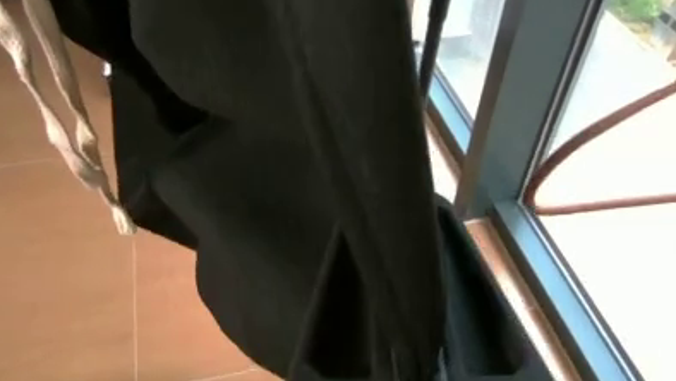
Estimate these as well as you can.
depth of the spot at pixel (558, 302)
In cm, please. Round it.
Its depth is about 134 centimetres.

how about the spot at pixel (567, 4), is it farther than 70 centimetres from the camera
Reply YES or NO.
YES

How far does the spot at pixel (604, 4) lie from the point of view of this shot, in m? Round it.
I'd estimate 1.11 metres.

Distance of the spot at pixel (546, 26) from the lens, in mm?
That's 1152 millimetres.

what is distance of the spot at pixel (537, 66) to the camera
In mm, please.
It's about 1218 millimetres away.

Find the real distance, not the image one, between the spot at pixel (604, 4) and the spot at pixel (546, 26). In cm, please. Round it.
They're about 12 centimetres apart.

